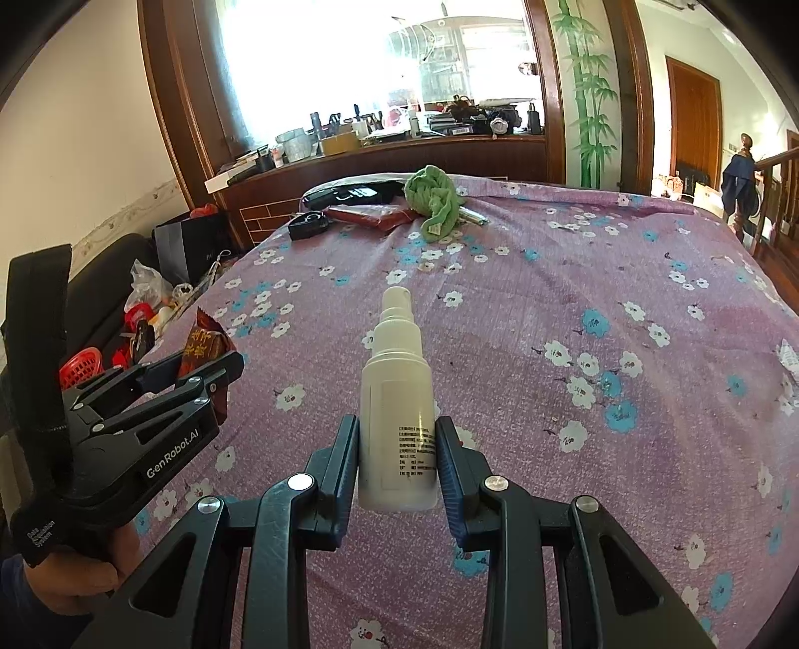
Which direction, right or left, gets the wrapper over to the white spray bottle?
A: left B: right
B
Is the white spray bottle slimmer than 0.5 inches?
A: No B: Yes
A
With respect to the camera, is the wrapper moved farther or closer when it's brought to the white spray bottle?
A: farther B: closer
B
